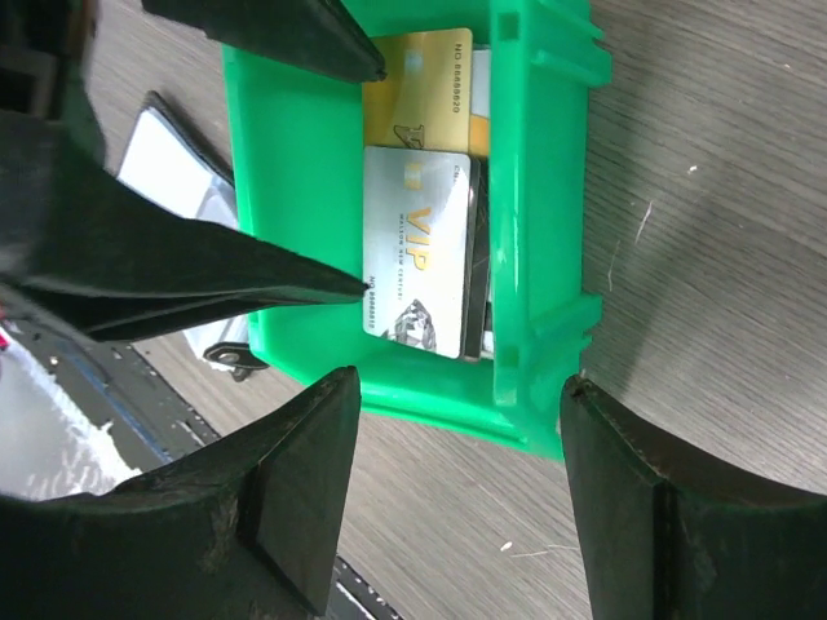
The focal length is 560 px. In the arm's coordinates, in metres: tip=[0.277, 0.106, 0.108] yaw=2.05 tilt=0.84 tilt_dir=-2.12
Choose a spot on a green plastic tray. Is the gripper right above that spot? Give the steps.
Green plastic tray: at (538, 119)
Going straight down, the gripper lands at: (494, 365)
Gap right in the picture: about 0.010 m
Gap up in the picture: about 0.071 m
Picture right, in the arm's axes = (cos(yaw), sin(yaw)) = (cos(2.05), sin(2.05)) = (-0.461, 0.887)
Picture up, in the arm's axes = (-sin(yaw), cos(yaw)) = (-0.887, -0.461)
Move = gap right * picture right + gap up * picture up = 0.010 * (-0.461, 0.887) + 0.071 * (-0.887, -0.461) = (-0.068, -0.024) m
Target = tip + move = (0.277, 0.106) + (-0.068, -0.024) = (0.209, 0.082) m
Length of the move = sqrt((-0.068)^2 + (-0.024)^2) = 0.072 m
Lined up (within 0.02 m)? 0.072 >= 0.02, so no
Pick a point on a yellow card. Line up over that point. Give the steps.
Yellow card: at (420, 102)
Going straight down, the gripper lands at: (494, 365)
Gap right in the picture: about -0.059 m
Gap up in the picture: about 0.089 m
Picture right, in the arm's axes = (cos(yaw), sin(yaw)) = (cos(2.05), sin(2.05)) = (-0.461, 0.887)
Picture up, in the arm's axes = (-sin(yaw), cos(yaw)) = (-0.887, -0.461)
Move = gap right * picture right + gap up * picture up = -0.059 * (-0.461, 0.887) + 0.089 * (-0.887, -0.461) = (-0.052, -0.093) m
Target = tip + move = (0.277, 0.106) + (-0.052, -0.093) = (0.225, 0.013) m
Length of the move = sqrt((-0.052)^2 + (-0.093)^2) = 0.107 m
Lined up already (within 0.02 m)? 0.107 >= 0.02, so no
